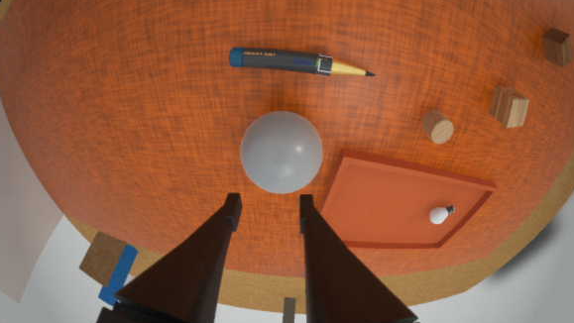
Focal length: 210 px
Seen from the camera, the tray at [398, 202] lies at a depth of 24 centimetres.
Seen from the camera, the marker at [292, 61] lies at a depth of 14 centimetres.
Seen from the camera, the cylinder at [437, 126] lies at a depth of 15 centimetres.
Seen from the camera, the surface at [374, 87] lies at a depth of 16 centimetres.
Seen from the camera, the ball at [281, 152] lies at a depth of 14 centimetres.
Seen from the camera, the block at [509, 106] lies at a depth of 11 centimetres.
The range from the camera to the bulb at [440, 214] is 22 centimetres.
